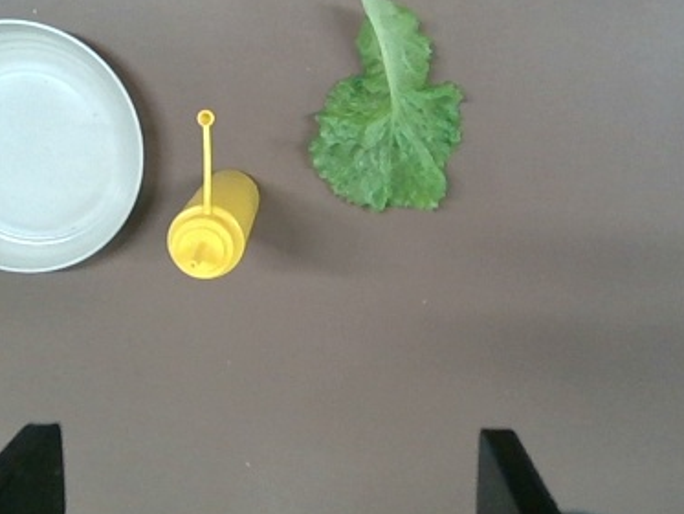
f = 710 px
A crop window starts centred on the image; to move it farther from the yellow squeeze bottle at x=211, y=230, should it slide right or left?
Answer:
Right.
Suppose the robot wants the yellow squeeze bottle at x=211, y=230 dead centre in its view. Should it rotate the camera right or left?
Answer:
Left.
